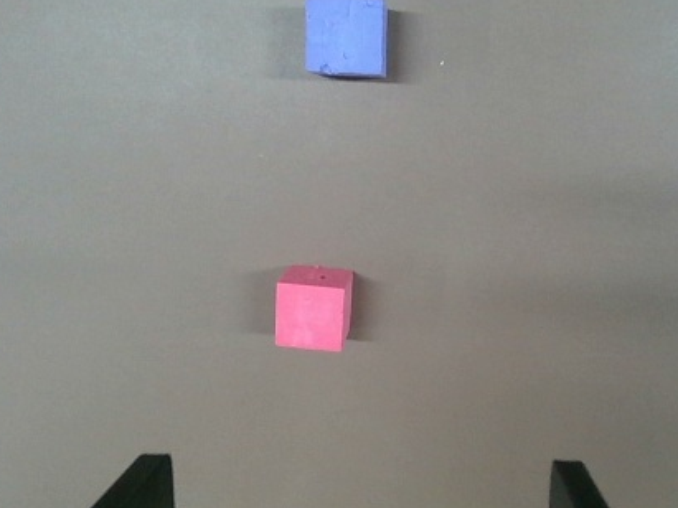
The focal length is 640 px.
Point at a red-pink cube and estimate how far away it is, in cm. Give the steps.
Position in the image: (315, 296)
Opposite edges: (311, 348), (315, 265)
Size in the image = √((315 - 311)² + (348 - 265)²) = 83 px
Actual size ≈ 7.7 cm
Depth = focal length · actual size / size in the image = 640 · 7.7 / 83 = 59.4 cm
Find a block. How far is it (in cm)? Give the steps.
Position in the image: (343, 23)
Opposite edges: (306, 36), (386, 36)
Size in the image = 386 - 306 = 80 px
Actual size ≈ 6.4 cm
Depth = focal length · actual size / size in the image = 640 · 6.4 / 80 = 51.2 cm
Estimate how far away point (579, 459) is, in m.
0.643
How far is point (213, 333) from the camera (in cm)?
63.1
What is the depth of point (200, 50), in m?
0.569
